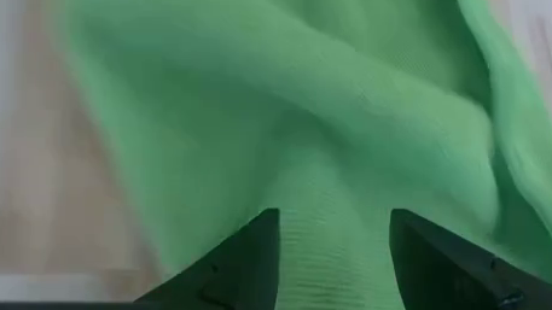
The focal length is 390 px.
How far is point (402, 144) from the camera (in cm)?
13.9
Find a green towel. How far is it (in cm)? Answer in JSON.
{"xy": [306, 81], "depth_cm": 13.4}
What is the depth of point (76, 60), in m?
0.138
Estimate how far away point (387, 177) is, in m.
0.143
